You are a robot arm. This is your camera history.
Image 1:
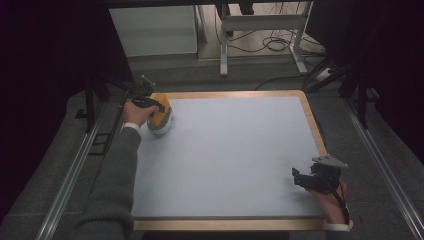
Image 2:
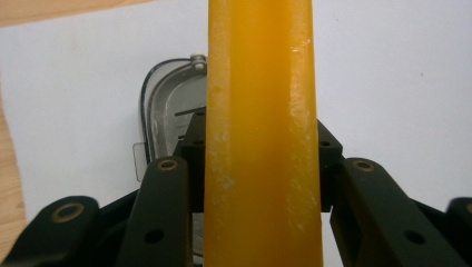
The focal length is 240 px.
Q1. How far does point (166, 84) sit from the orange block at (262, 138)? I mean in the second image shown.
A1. 10.6 cm

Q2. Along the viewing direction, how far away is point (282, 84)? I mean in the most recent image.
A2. 7.5 cm

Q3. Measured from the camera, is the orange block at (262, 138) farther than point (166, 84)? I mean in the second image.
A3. Nope

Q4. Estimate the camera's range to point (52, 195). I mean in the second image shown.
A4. 17.0 cm

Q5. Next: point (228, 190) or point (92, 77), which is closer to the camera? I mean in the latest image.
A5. Point (228, 190)

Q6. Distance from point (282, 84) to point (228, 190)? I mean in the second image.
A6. 3.6 cm

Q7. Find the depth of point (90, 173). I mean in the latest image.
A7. 17.6 cm

